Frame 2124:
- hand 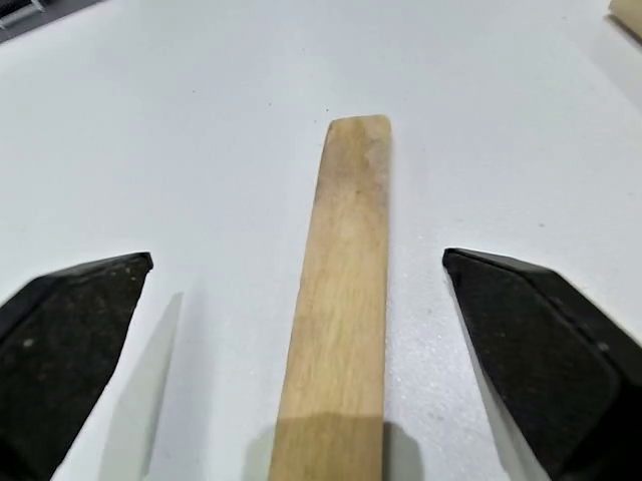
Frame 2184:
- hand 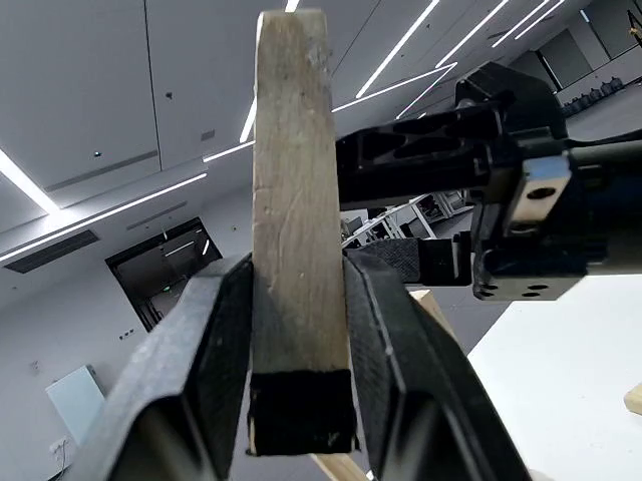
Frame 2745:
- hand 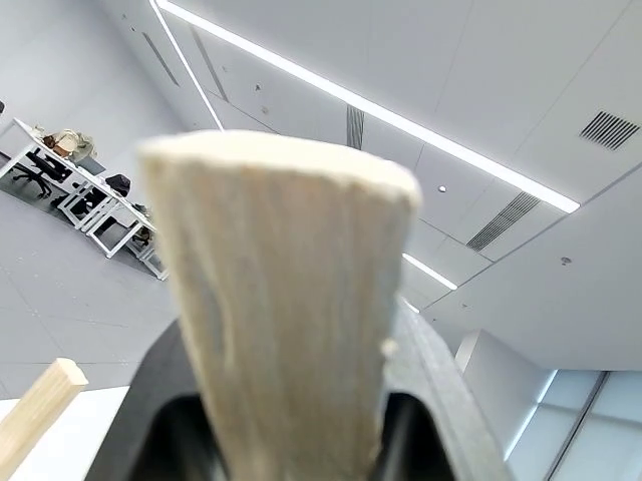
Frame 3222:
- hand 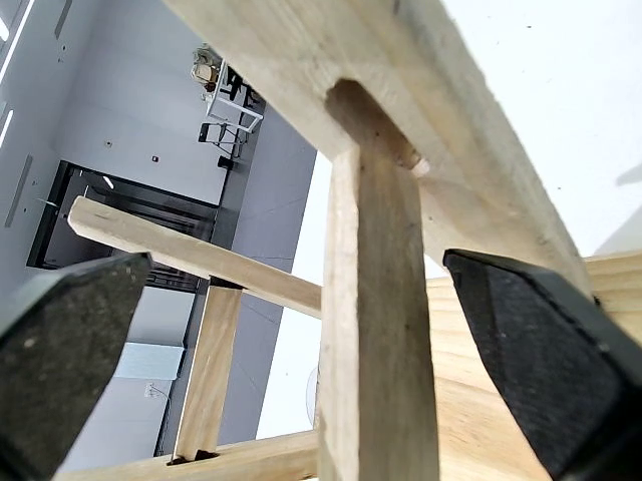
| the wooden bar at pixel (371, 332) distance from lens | 65 millimetres |
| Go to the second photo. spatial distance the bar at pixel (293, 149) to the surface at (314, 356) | 64 millimetres |
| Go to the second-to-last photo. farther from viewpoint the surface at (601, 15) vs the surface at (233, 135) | the surface at (601, 15) |
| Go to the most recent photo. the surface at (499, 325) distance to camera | 77 millimetres |
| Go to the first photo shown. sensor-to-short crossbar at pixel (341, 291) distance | 87 millimetres |
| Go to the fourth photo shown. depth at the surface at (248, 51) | 63 millimetres |
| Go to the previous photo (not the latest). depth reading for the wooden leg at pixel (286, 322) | 56 millimetres |
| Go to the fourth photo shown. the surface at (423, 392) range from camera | 71 millimetres |
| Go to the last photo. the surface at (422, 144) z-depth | 73 millimetres |
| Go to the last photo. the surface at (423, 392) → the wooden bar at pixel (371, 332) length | 21 millimetres |
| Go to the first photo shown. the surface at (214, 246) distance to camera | 116 millimetres |
